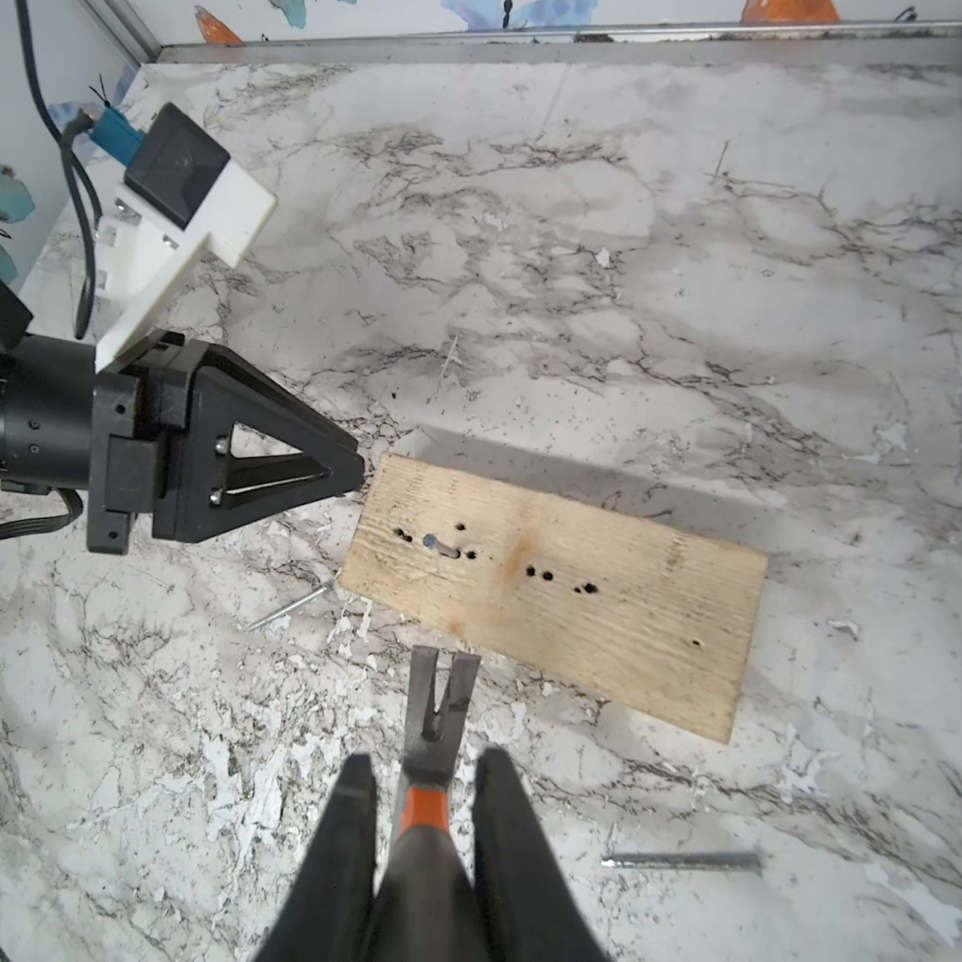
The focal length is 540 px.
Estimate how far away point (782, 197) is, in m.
0.313
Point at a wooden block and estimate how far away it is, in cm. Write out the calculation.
Pixel: (602, 596)
Edges: (362, 517), (747, 649)
Size in pixels = √((747 - 362)² + (649 - 517)²) = 407 px
True size ≈ 19.5 cm
Depth = focal length × true size / size in pixels = 540 × 19.5 / 407 = 25.9 cm
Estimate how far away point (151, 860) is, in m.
0.348
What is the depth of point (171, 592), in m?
0.400
